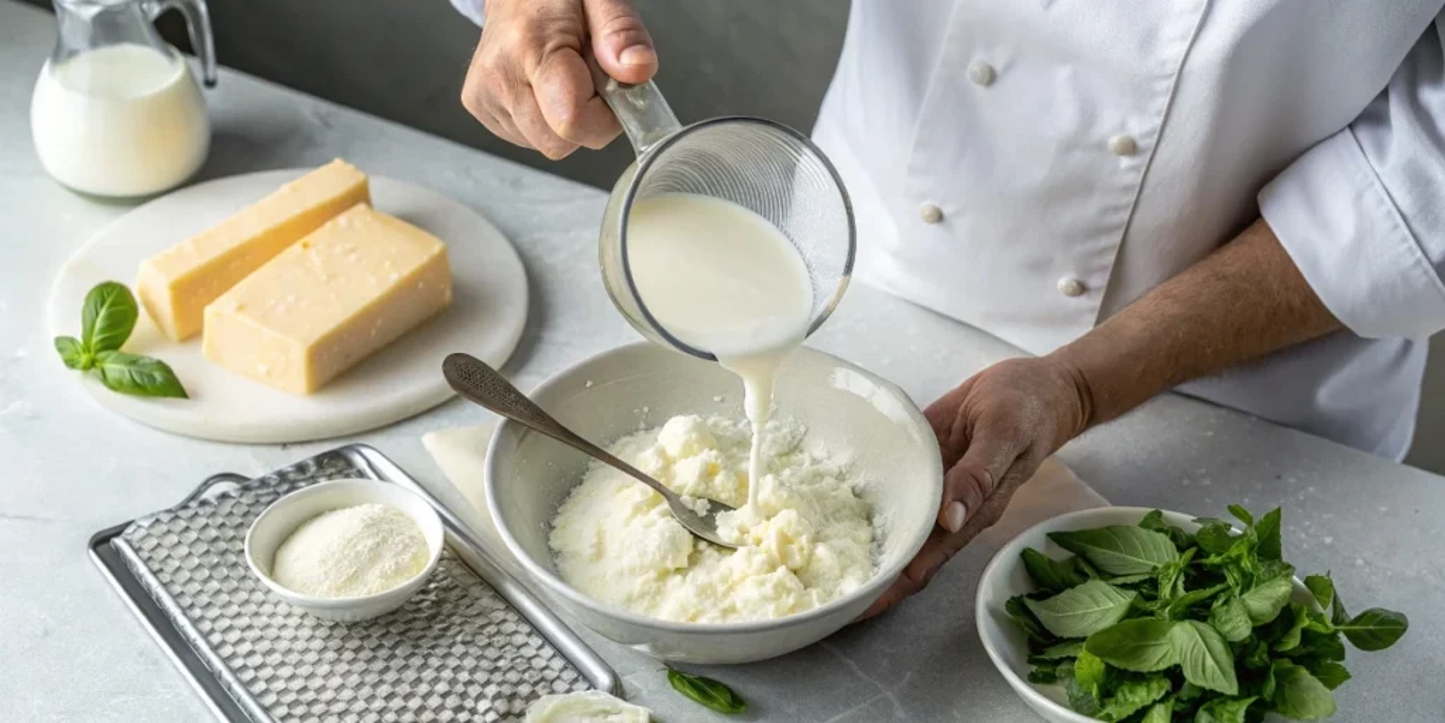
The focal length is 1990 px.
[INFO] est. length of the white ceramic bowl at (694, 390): 9.5 in
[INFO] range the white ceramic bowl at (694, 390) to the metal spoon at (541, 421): 4.5 in
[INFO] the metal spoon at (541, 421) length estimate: 7.1 in
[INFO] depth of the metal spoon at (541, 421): 40.6 in
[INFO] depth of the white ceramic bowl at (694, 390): 43.9 in
